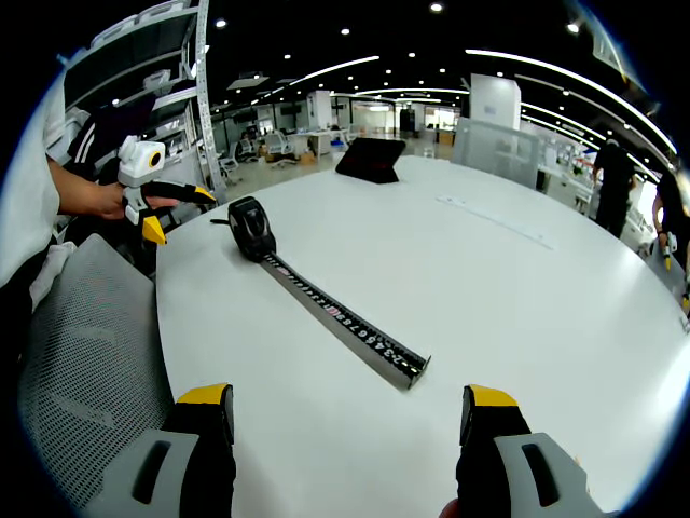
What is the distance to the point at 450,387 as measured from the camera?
16.1 centimetres

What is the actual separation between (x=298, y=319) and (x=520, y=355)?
235 millimetres

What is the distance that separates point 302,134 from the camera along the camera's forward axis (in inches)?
156.99

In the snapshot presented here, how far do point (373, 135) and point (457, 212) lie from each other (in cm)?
557.0

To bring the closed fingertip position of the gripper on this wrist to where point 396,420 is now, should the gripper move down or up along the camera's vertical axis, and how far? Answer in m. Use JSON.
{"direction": "down", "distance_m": 0.047}

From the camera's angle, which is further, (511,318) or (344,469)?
(511,318)

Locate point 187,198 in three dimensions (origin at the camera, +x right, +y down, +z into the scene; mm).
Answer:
(-272, -130, 299)

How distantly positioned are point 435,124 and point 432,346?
645.1 cm

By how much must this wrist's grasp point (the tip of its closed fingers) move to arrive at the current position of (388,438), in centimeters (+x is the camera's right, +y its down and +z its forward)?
(2.5, 5.6, 0.7)

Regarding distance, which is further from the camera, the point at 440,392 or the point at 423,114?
the point at 423,114

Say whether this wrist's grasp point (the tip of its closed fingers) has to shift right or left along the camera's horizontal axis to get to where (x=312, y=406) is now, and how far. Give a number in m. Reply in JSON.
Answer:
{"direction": "left", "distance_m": 0.032}

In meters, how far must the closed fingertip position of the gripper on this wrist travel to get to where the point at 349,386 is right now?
0.051

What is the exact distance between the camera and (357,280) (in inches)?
10.82

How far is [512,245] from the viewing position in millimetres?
334

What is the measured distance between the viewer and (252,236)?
0.963 ft

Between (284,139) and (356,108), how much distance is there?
2397 mm

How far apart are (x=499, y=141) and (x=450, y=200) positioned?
824 mm

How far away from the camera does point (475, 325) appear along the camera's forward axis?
0.690 ft

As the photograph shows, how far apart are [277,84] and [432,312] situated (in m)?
6.261

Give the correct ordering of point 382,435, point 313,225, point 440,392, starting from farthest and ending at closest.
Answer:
point 313,225, point 440,392, point 382,435

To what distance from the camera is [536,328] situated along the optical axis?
0.640 ft

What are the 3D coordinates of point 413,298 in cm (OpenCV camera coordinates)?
(7.3, 2.6, 24.8)

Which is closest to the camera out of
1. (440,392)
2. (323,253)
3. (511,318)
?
(440,392)

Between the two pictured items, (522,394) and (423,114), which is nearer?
(522,394)

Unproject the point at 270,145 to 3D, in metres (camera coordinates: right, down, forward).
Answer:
(-1.624, -2.699, 3.992)

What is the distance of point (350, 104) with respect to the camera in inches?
189.79

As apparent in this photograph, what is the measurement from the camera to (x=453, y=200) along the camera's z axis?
1.621 ft
